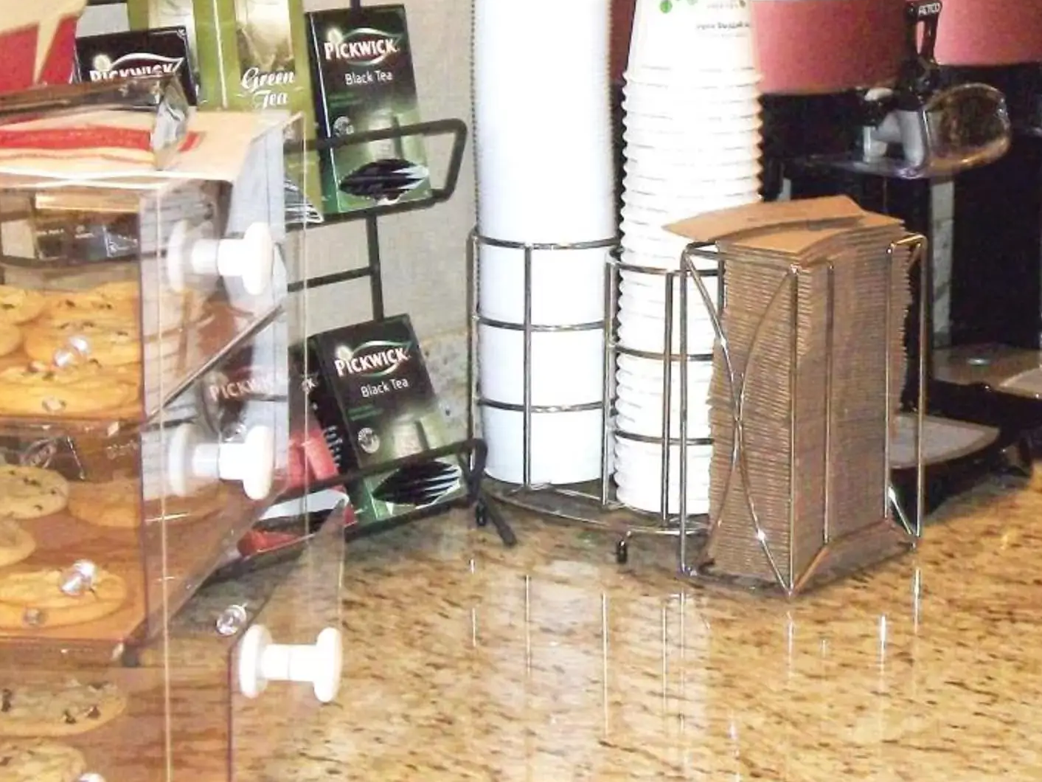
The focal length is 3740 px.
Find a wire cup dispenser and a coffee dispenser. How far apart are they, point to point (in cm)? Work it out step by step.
Wire cup dispenser: pixel (741, 378), depth ≈ 238.4 cm
Coffee dispenser: pixel (1004, 71), depth ≈ 281.4 cm
Difference in the image plane ≈ 28.1 cm
Depth difference = 281.4 − 238.4 = 43.0 cm
Distance = √(difference in the image plane² + depth difference²) = √(28.1² + 43.0²) = 51.4 cm
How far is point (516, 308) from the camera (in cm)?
251.6
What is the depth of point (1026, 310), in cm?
286.3
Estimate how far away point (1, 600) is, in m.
1.998
